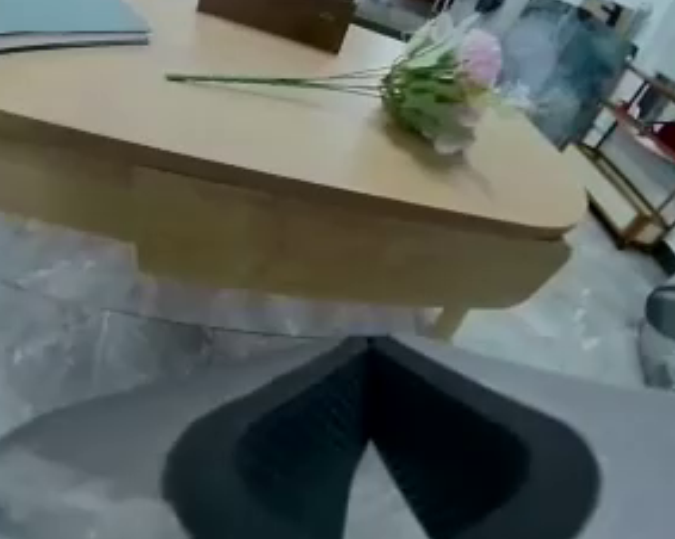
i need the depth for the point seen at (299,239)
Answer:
26.3 cm
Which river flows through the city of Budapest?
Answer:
The Danube
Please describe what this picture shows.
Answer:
A dark gripper is in front of a light wooden table that holds flowers with green stems, a dark brown object and a flat light-blue item, above a grey marbled floor.
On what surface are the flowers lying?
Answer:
The flowers are lying on a wooden table.
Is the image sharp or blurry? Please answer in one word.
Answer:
Blurry
